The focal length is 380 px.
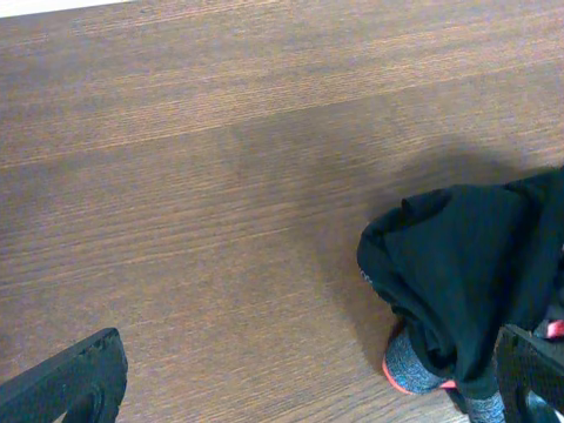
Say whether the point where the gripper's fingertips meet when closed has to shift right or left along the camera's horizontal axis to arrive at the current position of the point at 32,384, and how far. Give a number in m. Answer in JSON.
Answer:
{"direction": "left", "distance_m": 0.050}

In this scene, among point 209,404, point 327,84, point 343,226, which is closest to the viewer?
point 209,404

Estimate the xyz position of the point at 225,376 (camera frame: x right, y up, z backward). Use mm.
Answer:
(-42, -124, -290)

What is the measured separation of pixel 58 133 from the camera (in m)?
0.34

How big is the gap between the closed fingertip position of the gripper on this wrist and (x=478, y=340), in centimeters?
17.4

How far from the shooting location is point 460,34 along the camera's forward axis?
0.38m

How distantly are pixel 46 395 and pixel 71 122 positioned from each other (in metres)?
0.32

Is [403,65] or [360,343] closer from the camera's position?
[360,343]

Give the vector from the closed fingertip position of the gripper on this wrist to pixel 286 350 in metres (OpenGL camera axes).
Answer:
(-0.003, -0.074, -0.201)

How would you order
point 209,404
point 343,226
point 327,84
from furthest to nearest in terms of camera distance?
point 327,84 > point 343,226 > point 209,404

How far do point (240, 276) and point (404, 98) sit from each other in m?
0.23

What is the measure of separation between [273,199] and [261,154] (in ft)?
0.14

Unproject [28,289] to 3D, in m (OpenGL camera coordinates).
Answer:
(-0.190, -0.059, -0.302)

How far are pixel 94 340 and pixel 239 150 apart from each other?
0.862 feet

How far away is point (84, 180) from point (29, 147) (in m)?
0.05

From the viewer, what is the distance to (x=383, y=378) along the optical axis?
0.29 m

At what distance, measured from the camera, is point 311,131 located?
346mm

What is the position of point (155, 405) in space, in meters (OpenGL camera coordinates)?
(-0.091, -0.142, -0.284)

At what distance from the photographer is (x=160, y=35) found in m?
0.36

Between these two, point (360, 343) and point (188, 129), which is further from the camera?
point (188, 129)

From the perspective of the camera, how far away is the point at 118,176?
1.076 ft

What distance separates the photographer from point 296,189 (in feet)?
1.08

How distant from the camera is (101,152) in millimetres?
333

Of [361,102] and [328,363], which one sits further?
[361,102]

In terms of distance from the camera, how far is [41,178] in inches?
12.80

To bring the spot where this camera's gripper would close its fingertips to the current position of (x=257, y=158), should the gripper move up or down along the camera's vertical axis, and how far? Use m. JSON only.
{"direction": "up", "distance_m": 0.081}

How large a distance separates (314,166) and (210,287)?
13.4cm
